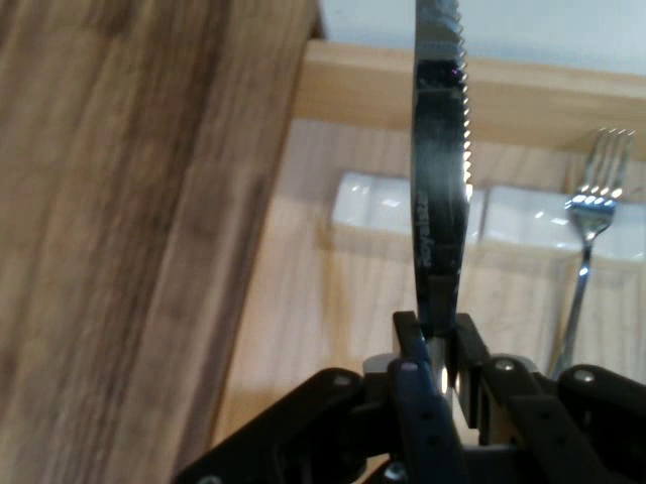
Does the gap between the lens and the rests at [380, 207] exceed 0.3 metres? Write 1 for yes and 0 for no. 1
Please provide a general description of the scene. A black gripper holds a serrated metal knife upright above a light wooden surface with a raised edge. Beneath it are white, glossy rests, and a metal fork leans on one of them at the right. A darker brown wooden surface occupies the left side of the view.
What's the camera depth reading for the spot at pixel [630, 76]? About 0.370 metres.
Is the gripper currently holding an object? Yes, it is.
How far off is the knife at [441, 183] from the fork at [590, 232]? Somewhere around 0.299 metres.
I'd like the distance from the camera to the spot at pixel [454, 352]. The spot at pixel [454, 352] sits about 0.169 metres away.
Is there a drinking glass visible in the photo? No, there is no drinking glass visible in the photo.
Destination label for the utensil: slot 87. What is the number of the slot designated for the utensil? Slot 87
